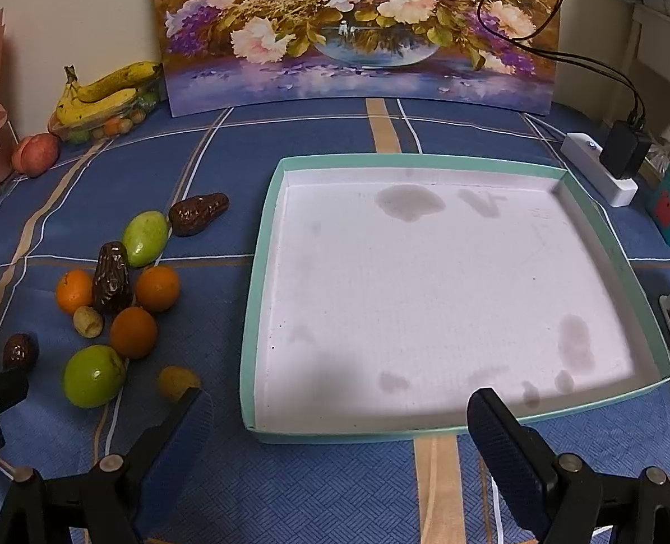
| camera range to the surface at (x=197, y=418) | 0.09 meters |
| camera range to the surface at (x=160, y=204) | 0.31 meters |
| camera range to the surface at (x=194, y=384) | 0.18 meters |
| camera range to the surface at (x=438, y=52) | 0.40 meters |
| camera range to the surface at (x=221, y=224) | 0.29 meters |
